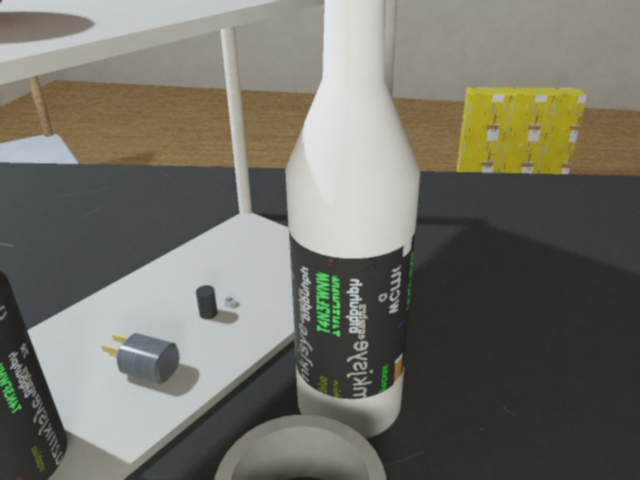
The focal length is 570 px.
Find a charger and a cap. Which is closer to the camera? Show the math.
Charger: pixel (145, 357), depth: about 41.6 cm
Cap: pixel (206, 302), depth: about 48.0 cm
Depths: 41.6 < 48.0
Closer: charger
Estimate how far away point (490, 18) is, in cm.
312.5
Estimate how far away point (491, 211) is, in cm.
65.8
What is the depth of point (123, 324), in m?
0.487
